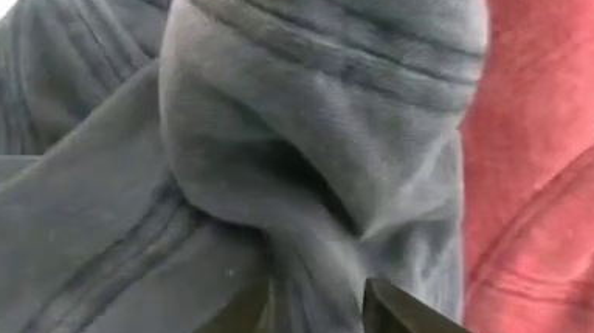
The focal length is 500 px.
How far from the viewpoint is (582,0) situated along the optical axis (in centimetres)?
19.6

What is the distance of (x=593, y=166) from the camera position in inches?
7.95

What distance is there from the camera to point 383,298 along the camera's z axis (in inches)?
3.51

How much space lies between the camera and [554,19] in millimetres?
196

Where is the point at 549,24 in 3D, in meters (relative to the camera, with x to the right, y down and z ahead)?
(0.093, -0.052, 0.196)

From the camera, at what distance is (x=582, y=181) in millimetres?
202

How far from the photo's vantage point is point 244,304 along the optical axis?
0.279 feet

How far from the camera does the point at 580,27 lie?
197 millimetres

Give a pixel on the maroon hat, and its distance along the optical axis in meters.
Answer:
[577,211], 0.202 meters

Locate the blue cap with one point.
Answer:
(158, 197)

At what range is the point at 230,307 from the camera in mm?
83
